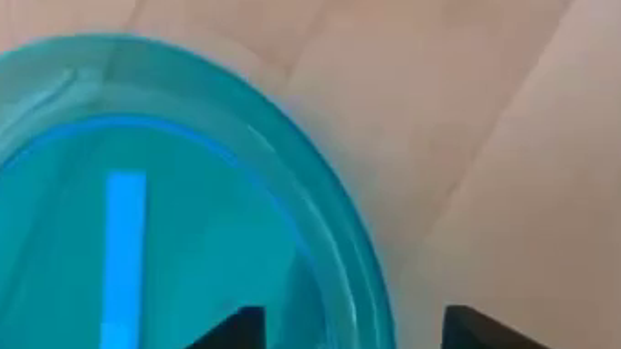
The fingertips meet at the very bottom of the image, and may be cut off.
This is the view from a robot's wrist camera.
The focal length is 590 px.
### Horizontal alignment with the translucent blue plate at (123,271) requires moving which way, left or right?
left

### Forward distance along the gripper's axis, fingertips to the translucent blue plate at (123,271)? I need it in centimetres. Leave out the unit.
4.4

